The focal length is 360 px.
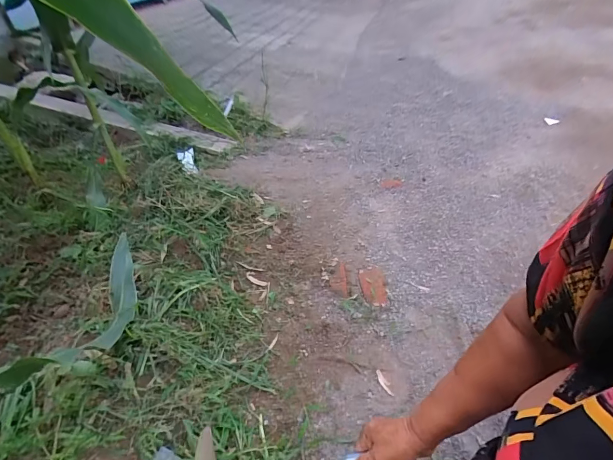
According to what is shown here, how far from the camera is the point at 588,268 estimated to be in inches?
9.01

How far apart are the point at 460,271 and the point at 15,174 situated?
1673 mm

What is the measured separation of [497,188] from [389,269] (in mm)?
505

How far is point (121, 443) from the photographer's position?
0.59 metres

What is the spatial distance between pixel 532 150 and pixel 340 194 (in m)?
0.74

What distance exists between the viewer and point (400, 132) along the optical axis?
1.60 meters

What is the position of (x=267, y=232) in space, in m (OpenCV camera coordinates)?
(-0.116, 0.007, 1.081)

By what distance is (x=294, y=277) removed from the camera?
0.94m

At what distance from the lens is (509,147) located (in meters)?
1.36

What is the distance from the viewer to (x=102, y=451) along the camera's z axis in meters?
0.57

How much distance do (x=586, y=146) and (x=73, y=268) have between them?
1683 millimetres

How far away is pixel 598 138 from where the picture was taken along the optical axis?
1301mm

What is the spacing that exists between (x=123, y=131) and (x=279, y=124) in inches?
30.16

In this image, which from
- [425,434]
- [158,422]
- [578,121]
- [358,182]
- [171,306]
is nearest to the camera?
[425,434]

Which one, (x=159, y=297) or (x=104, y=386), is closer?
(x=104, y=386)

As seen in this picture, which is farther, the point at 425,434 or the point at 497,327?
the point at 425,434

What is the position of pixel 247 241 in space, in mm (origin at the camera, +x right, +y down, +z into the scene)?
(-171, 34, 1036)

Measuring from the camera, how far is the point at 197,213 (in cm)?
102.6

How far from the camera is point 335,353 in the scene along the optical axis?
75.9 centimetres

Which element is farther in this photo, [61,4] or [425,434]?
[425,434]

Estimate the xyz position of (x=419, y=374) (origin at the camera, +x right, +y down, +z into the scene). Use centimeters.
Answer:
(22.2, 28.5, 69.6)

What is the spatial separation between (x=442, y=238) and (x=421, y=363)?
15.28 inches

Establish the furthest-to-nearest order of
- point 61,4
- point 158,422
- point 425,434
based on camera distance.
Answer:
point 158,422 → point 425,434 → point 61,4
